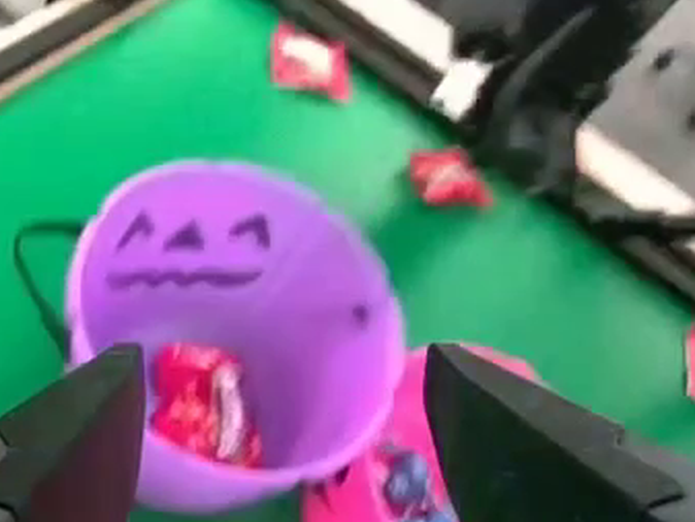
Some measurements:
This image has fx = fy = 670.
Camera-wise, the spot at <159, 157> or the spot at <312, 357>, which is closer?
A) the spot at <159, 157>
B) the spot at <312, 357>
B
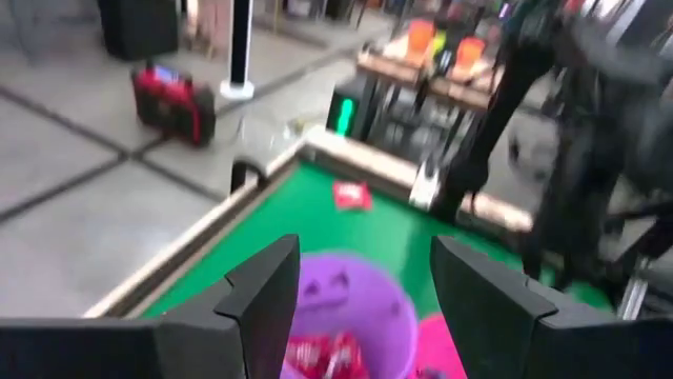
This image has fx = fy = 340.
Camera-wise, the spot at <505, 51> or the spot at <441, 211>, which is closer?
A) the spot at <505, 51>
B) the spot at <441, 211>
A
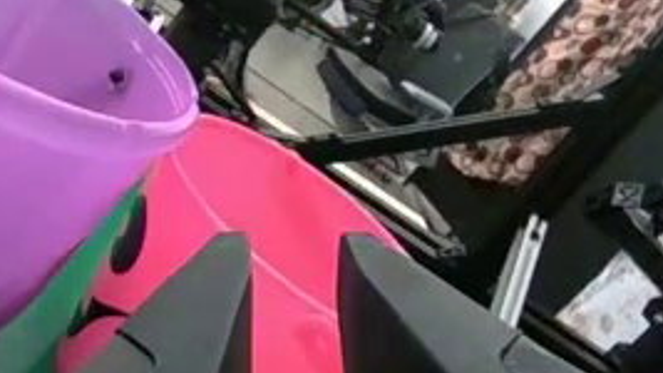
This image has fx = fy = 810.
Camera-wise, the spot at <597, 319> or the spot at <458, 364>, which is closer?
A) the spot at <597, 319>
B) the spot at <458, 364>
B
